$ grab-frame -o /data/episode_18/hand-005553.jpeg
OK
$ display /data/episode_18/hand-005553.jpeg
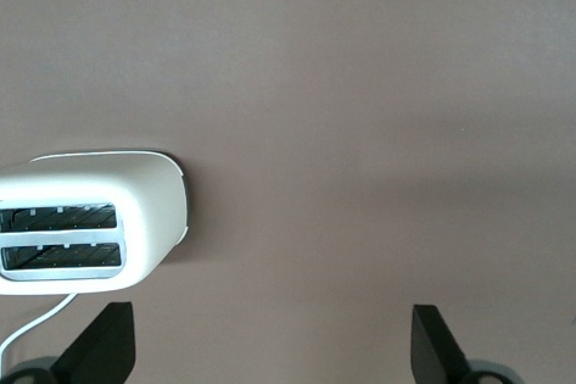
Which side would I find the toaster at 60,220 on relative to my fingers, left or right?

left

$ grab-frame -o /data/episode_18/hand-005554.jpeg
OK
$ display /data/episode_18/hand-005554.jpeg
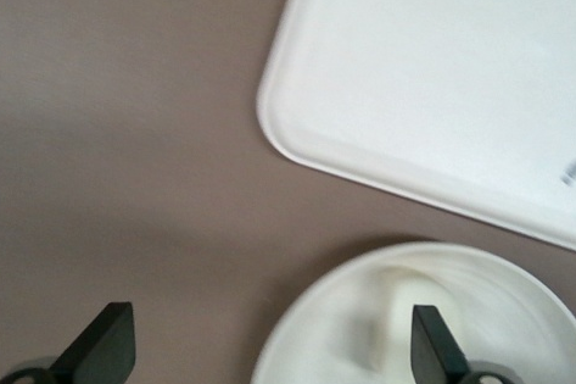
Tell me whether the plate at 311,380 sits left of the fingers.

no

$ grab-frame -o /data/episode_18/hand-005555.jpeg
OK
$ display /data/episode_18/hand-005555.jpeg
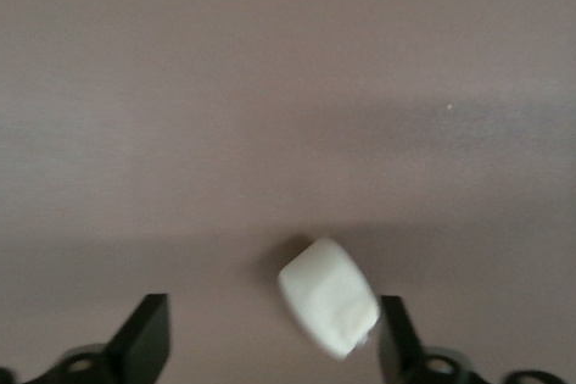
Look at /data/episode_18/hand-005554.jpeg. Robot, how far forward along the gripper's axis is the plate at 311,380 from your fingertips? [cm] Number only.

10.3

